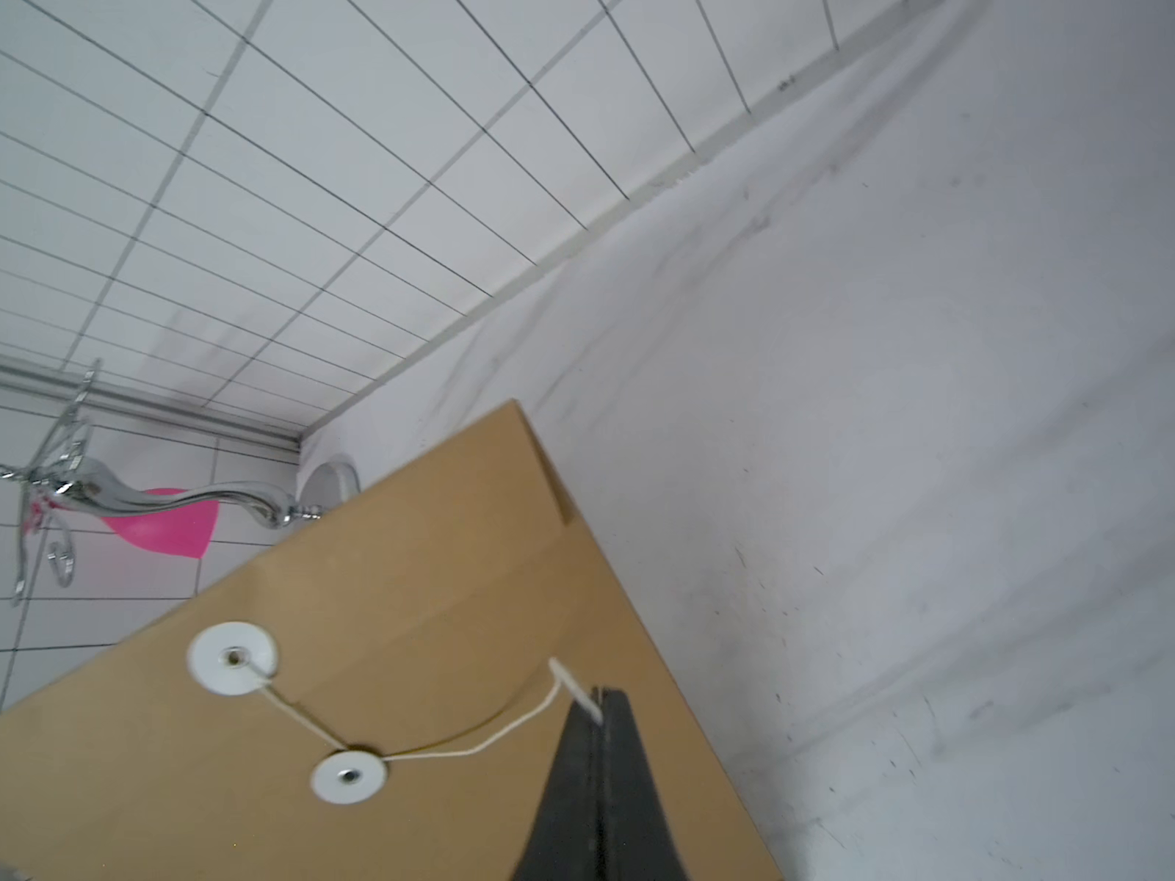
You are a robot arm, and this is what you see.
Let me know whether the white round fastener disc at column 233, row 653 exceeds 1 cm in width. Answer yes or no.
yes
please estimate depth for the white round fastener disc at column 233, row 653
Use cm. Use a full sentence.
The depth at the white round fastener disc at column 233, row 653 is 16.3 cm.
